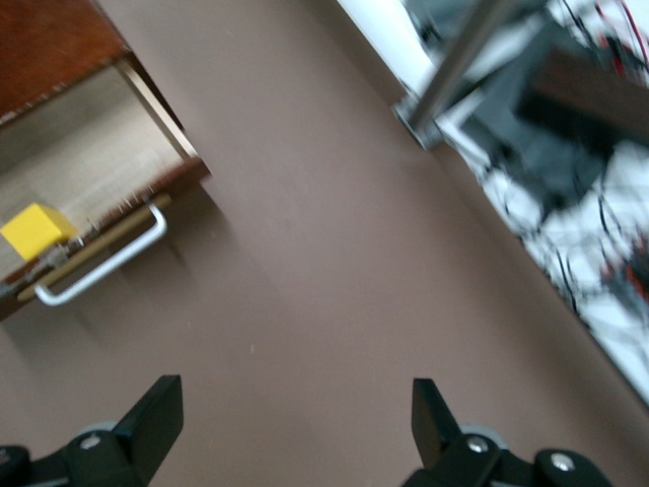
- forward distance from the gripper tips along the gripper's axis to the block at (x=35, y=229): 28cm
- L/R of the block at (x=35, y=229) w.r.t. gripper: Left
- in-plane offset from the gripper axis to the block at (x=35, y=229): 31cm to the left and 4cm up
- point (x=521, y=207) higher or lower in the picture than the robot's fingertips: Higher
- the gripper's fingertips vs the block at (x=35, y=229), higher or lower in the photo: Lower
